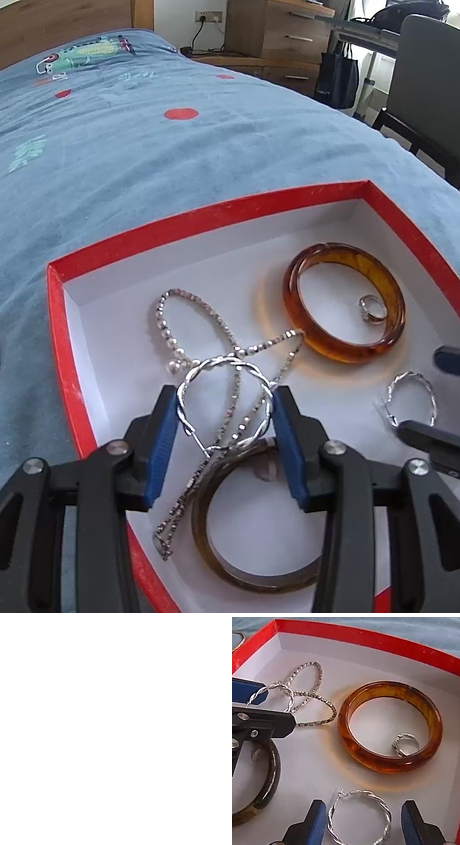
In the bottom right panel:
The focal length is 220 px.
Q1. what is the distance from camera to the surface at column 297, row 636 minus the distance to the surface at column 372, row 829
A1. 8.3 cm.

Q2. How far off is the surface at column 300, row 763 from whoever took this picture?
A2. Its depth is about 14.6 cm.

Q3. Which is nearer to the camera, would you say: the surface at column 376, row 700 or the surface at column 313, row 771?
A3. Pretty sure it's the surface at column 313, row 771.

